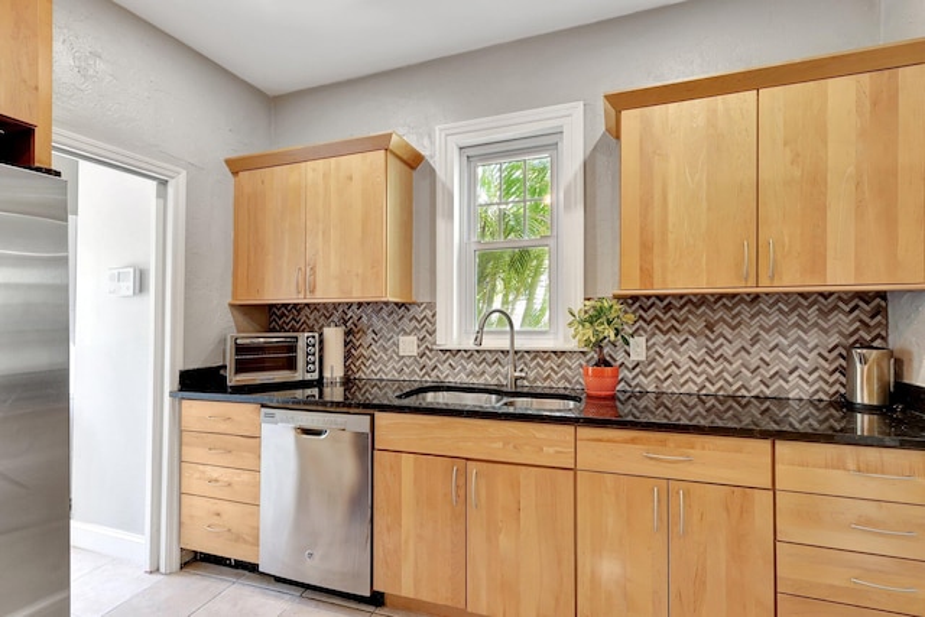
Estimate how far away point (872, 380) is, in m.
1.89
